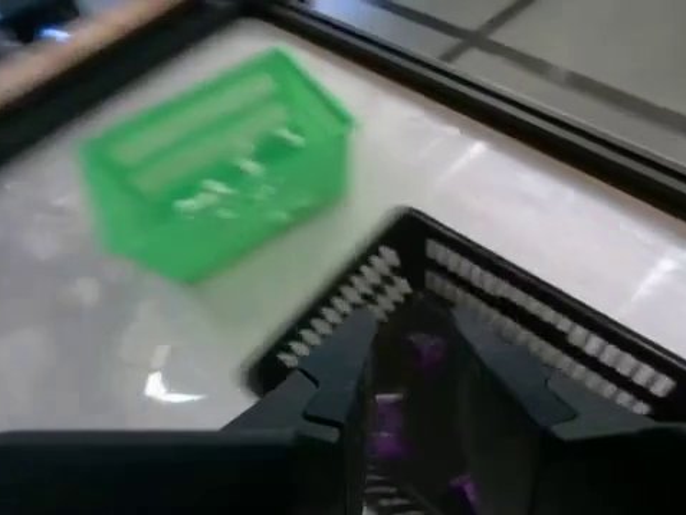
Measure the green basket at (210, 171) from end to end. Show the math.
Physical size ~ 15.3 cm
Edge pixels: (98, 231), (345, 107)
Size in the image = sqrt((345 - 98)**2 + (231 - 107)**2) = 276 px
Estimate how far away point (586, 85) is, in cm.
159.4
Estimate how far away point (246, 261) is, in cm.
29.5
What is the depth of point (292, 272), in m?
0.28
